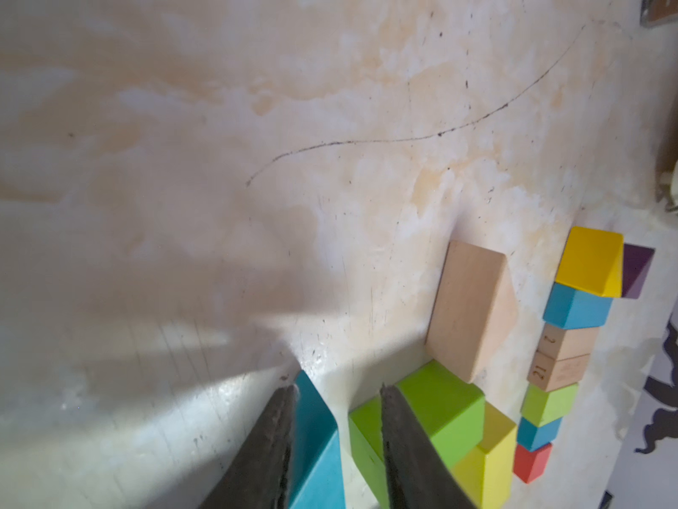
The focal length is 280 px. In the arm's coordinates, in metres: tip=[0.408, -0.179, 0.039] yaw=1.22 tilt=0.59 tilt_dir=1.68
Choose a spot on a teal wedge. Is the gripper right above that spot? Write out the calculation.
Teal wedge: at (316, 440)
Where the gripper would land: (316, 383)
Offset right in the image ≈ -0.006 m
Offset up in the image ≈ -0.009 m
Image right, in the arm's axes = (cos(yaw), sin(yaw)) = (cos(1.22), sin(1.22)) = (0.344, 0.939)
Image up, in the arm's axes = (-sin(yaw), cos(yaw)) = (-0.939, 0.344)
Move = offset right × image right + offset up × image up = -0.006 × (0.344, 0.939) + (-0.009) × (-0.939, 0.344) = (0.006, -0.009) m
Goal = tip + move = (0.408, -0.179) + (0.006, -0.009) = (0.414, -0.188) m
Length of the move = √(0.006² + (-0.009)²) = 0.011 m
Lined up (within 0.02 m)? 0.011 < 0.02, so yes
